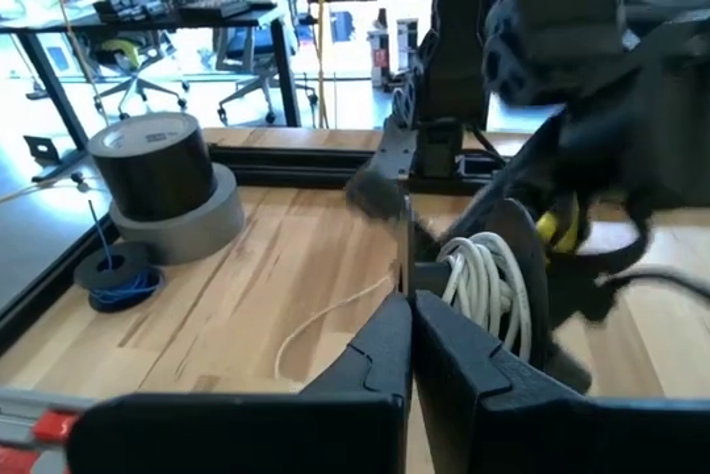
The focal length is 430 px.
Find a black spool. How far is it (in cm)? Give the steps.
Position in the image: (150, 153)
Opposite edges: (106, 184), (205, 148)
Size in pixels = √((205 − 106)² + (184 − 148)²) = 105 px
Physical size ≈ 10.1 cm
Distance from the camera = focal length × physical size ÷ size in pixels = 430 × 10.1 ÷ 105 = 41.4 cm
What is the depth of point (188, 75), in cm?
327.1
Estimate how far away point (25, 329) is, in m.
0.391
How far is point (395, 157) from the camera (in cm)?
55.2
